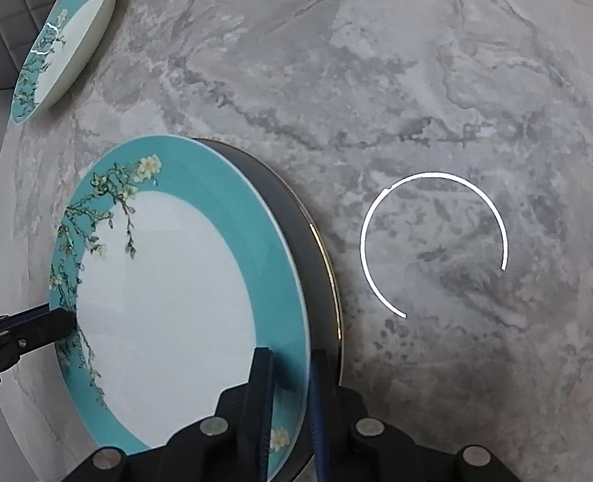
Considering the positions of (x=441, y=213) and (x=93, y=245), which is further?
(x=93, y=245)

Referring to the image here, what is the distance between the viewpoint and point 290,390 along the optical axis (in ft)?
0.39

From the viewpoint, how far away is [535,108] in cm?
11.8

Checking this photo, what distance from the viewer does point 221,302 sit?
15.6 centimetres

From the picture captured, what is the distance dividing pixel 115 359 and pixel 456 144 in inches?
8.59

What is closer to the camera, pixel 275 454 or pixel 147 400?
pixel 275 454

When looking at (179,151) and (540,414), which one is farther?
(179,151)

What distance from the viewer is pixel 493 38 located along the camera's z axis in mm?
128

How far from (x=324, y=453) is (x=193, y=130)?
0.18m

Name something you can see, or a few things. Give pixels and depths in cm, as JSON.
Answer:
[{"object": "dark plate", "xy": [314, 241], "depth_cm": 14.7}]

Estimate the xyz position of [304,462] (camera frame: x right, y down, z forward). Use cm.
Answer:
(0.4, 9.0, 12.4)

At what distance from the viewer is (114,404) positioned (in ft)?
0.61

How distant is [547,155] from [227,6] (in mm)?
215

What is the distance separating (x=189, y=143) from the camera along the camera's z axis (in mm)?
154

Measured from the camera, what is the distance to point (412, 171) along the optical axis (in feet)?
0.46

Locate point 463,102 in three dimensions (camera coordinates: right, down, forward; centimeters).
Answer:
(7.2, -6.1, 13.3)

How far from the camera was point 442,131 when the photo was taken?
13.6 cm

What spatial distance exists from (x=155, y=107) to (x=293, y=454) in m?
0.22
